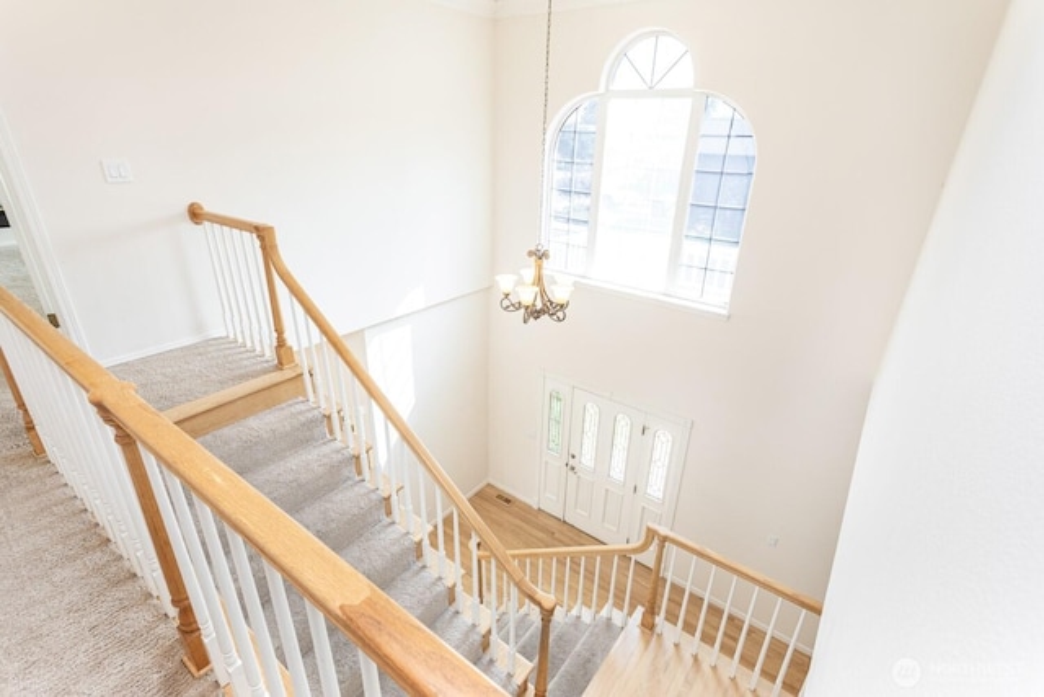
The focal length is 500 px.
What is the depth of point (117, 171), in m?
2.904
